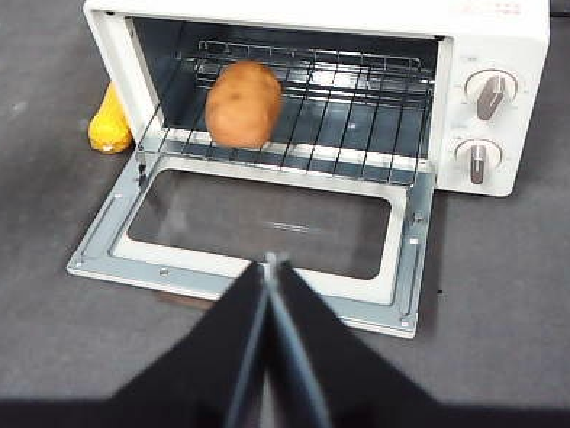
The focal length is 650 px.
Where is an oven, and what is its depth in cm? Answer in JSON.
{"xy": [409, 84], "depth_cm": 66.4}
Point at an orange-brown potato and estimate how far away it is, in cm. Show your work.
Location: (244, 96)
Edge pixels: (242, 61), (242, 147)
Size in the image = 147 - 61 = 86 px
Physical size ≈ 7.5 cm
Depth = focal length · physical size / size in the image = 650 · 7.5 / 86 = 56.7 cm
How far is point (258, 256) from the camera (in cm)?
59.2
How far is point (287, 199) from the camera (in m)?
0.631
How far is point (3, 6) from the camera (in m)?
0.900
